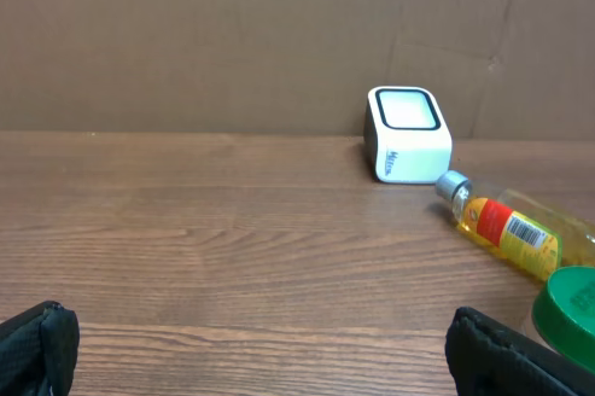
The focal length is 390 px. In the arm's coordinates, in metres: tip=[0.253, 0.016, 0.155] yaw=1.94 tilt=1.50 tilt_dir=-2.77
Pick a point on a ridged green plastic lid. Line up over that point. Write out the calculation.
Ridged green plastic lid: pixel (587, 309)
Spot straight below the gripper: below the picture
Gap right in the picture ≈ 0.183 m
Gap up in the picture ≈ 0.085 m
Picture right, in the arm's axes = (cos(yaw), sin(yaw)) = (cos(1.94), sin(1.94)) = (-0.361, 0.933)
Picture up, in the arm's axes = (-sin(yaw), cos(yaw)) = (-0.933, -0.361)
Move = gap right × picture right + gap up × picture up = 0.183 × (-0.361, 0.933) + 0.085 × (-0.933, -0.361) = (-0.145, 0.140) m
Goal = tip + move = (0.253, 0.016) + (-0.145, 0.140) = (0.108, 0.156) m
Length of the move = √((-0.145)² + 0.140²) = 0.202 m
Lined up before moving (within 0.02 m)? 0.202 ≥ 0.02, so no
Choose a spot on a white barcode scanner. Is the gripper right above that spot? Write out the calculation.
White barcode scanner: pixel (407, 137)
Spot straight below the gripper: below the picture
Gap right in the picture ≈ 0.183 m
Gap up in the picture ≈ 0.373 m
Picture right, in the arm's axes = (cos(yaw), sin(yaw)) = (cos(1.94), sin(1.94)) = (-0.361, 0.933)
Picture up, in the arm's axes = (-sin(yaw), cos(yaw)) = (-0.933, -0.361)
Move = gap right × picture right + gap up × picture up = 0.183 × (-0.361, 0.933) + 0.373 × (-0.933, -0.361) = (-0.414, 0.036) m
Goal = tip + move = (0.253, 0.016) + (-0.414, 0.036) = (-0.161, 0.052) m
Length of the move = √((-0.414)² + 0.036²) = 0.416 m
Lined up (within 0.02 m)? 0.416 ≥ 0.02, so no
